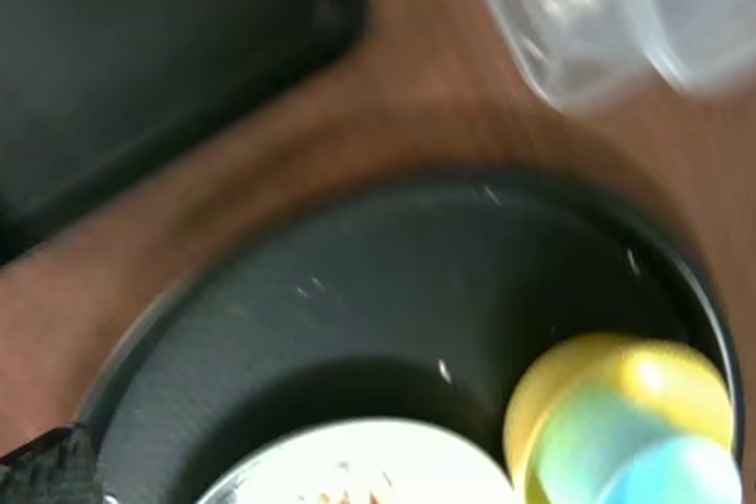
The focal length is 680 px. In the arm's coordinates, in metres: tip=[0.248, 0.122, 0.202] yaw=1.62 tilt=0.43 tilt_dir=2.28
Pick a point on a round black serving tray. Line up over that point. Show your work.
Round black serving tray: pixel (387, 311)
Where the gripper would land: (264, 202)
Error right in the image ≈ 0.054 m
Error up in the image ≈ -0.056 m
Image right, in the arm's axes = (cos(yaw), sin(yaw)) = (cos(1.62), sin(1.62)) = (-0.049, 0.999)
Image up, in the arm's axes = (-sin(yaw), cos(yaw)) = (-0.999, -0.049)
Move = error right · image right + error up · image up = 0.054 · (-0.049, 0.999) + (-0.056) · (-0.999, -0.049) = (0.053, 0.057) m
Target = tip + move = (0.248, 0.122) + (0.053, 0.057) = (0.301, 0.179) m
Distance to move = √(0.053² + 0.057²) = 0.078 m
Lined up before moving (within 0.02 m)? 0.078 ≥ 0.02, so no
